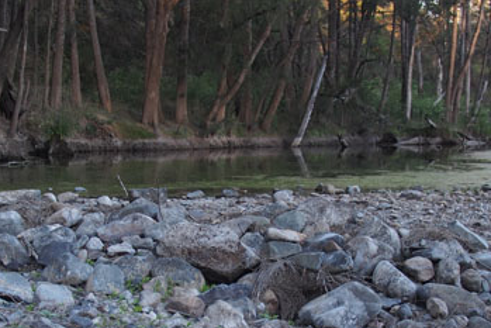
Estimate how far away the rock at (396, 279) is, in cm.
519.1
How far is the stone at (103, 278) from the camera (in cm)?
522.1
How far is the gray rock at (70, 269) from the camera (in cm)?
528.1
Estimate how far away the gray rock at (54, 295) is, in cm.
476.6
